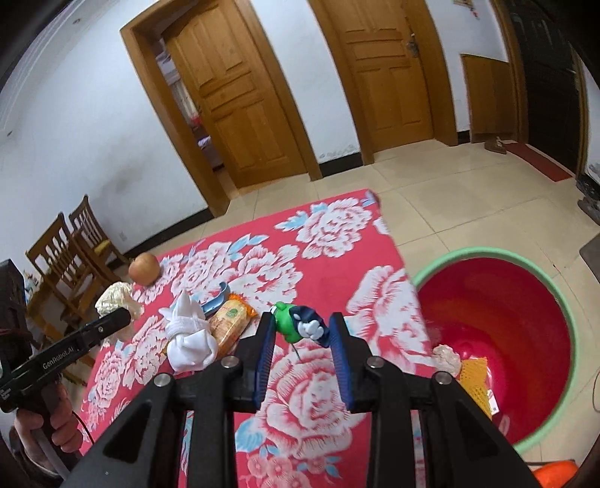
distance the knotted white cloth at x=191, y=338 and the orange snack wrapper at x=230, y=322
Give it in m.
about 0.055 m
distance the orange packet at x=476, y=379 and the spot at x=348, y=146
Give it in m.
about 1.722 m
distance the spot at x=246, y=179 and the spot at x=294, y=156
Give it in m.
about 0.563 m
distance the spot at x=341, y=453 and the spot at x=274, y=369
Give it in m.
about 0.103 m
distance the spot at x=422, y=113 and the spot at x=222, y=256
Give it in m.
about 2.235 m
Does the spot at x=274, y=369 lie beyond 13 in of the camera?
no
